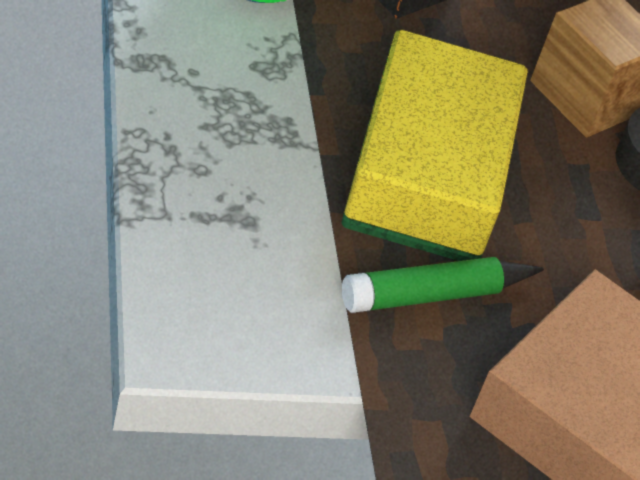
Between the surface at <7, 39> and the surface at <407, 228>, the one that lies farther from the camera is the surface at <7, 39>.
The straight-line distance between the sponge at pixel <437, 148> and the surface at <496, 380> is 0.121 m.
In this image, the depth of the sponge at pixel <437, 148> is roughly 0.842 m.
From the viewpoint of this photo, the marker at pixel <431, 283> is 0.821 m away.
